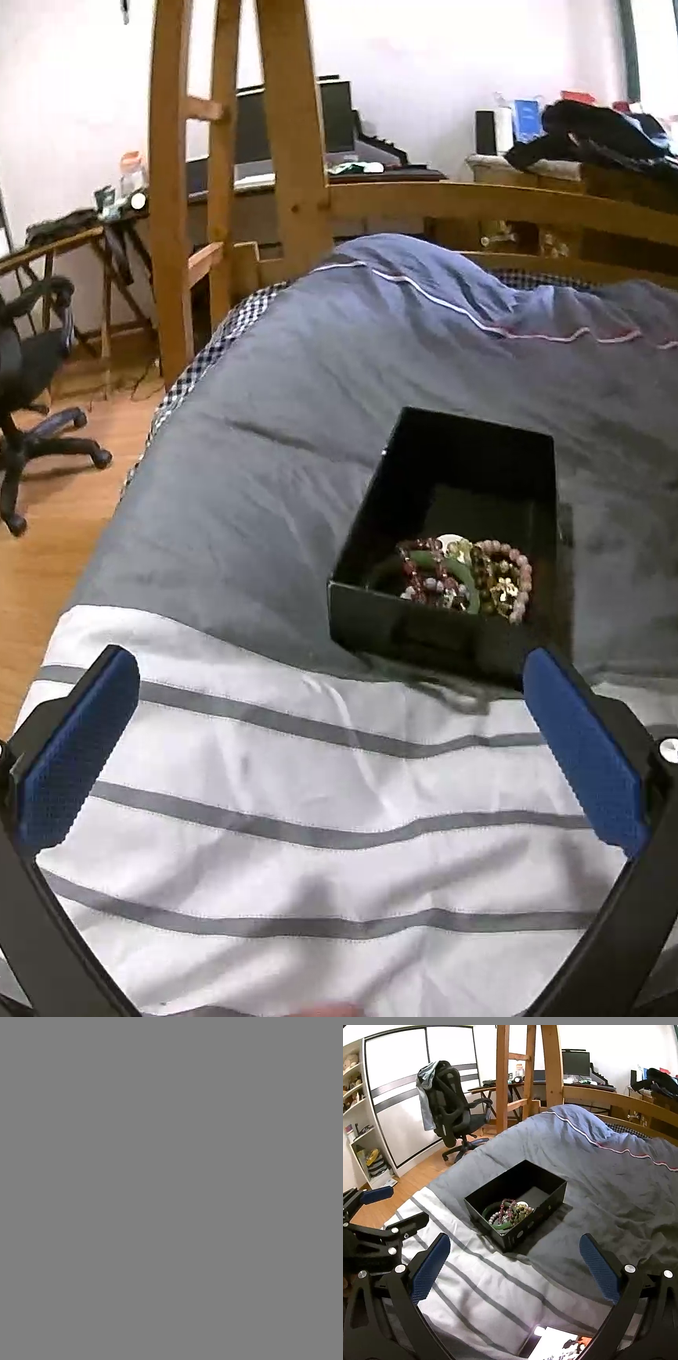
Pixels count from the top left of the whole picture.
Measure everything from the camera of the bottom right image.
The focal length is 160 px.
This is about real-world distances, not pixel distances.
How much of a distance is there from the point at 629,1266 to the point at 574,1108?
666 mm

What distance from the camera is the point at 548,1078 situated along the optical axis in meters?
0.694

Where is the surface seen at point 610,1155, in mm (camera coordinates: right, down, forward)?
(324, -120, 434)

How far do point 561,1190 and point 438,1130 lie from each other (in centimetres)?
140.8

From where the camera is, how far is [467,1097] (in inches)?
74.19

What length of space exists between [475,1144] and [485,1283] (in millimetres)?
1695

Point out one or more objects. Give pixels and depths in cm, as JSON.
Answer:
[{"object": "black box", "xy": [543, 1180], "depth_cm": 35.2}, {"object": "bed", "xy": [631, 1200], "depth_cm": 29.4}]

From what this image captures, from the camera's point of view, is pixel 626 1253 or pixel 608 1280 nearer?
pixel 608 1280

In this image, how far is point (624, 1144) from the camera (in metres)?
0.465

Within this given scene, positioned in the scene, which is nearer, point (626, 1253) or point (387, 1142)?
point (626, 1253)

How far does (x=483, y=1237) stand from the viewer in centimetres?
29.1

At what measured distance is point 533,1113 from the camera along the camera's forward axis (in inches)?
34.97

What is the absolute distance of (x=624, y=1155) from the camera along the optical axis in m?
0.420

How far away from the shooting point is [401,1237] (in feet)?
0.377

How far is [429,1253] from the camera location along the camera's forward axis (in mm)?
82

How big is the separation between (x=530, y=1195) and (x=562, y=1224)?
4.18 inches

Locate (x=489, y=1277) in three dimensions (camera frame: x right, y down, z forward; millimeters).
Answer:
(-33, 131, 221)

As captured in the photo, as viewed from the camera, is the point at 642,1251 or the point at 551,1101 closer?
the point at 642,1251
